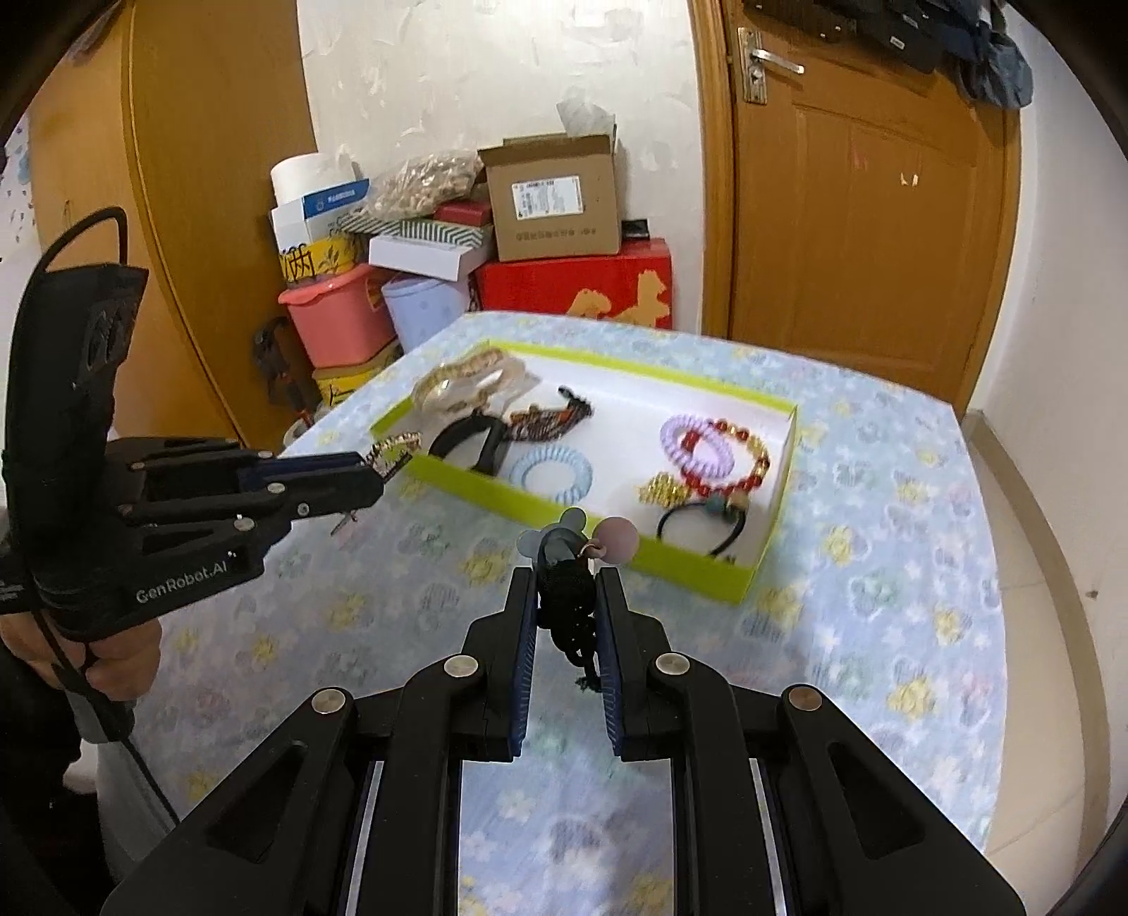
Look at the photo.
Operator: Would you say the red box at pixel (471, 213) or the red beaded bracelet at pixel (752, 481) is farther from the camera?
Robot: the red box
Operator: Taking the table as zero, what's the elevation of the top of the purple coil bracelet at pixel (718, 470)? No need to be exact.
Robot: 17 millimetres
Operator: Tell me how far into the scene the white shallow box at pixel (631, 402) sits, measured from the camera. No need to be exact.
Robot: 340 millimetres
